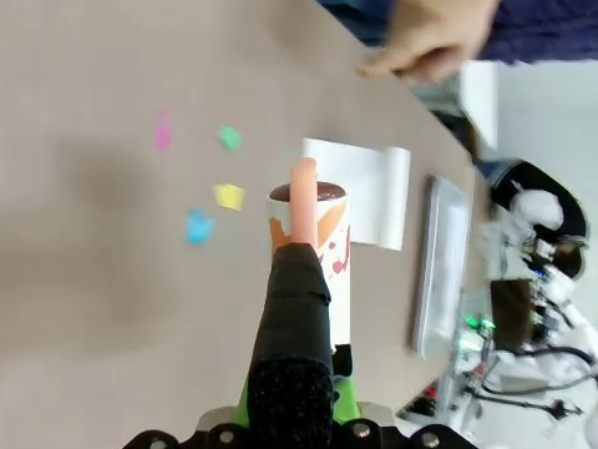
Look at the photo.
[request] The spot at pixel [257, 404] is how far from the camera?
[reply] 9.8 centimeters.
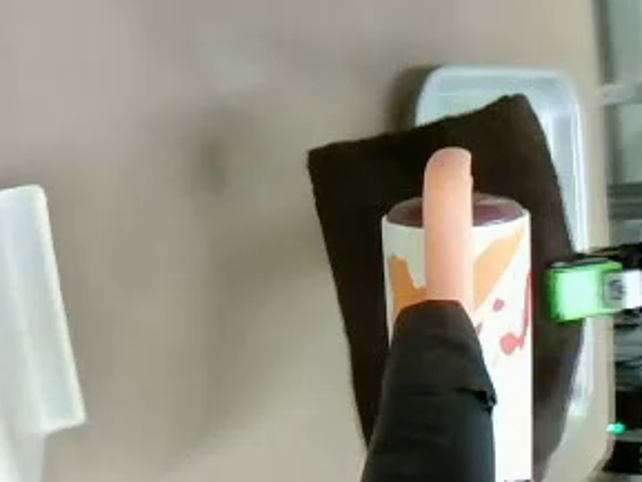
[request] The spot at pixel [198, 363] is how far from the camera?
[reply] 42.0 centimeters.
